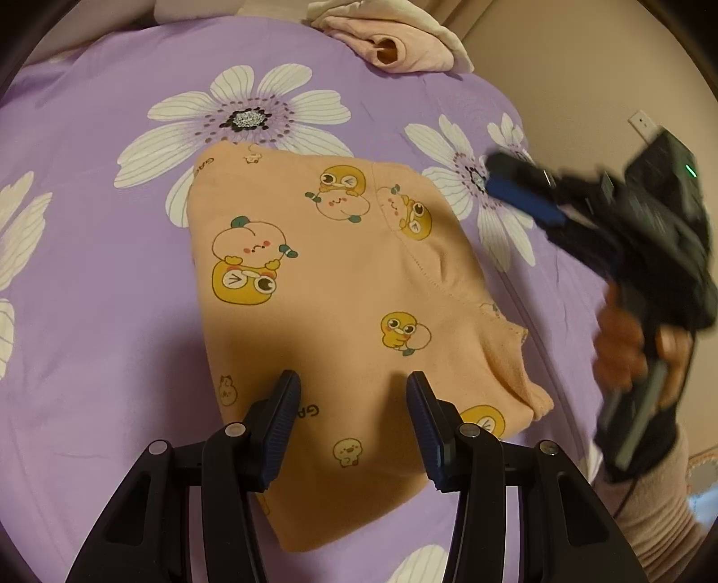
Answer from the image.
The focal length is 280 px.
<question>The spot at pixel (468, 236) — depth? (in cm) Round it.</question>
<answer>It's about 25 cm away.</answer>
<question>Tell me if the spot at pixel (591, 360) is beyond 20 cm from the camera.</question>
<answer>yep</answer>
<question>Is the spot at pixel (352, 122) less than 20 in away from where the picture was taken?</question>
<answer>yep</answer>
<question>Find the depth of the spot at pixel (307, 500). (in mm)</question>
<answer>I'd estimate 105 mm.</answer>
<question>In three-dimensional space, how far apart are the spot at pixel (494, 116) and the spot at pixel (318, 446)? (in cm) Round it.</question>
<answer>It comes to 68 cm.</answer>
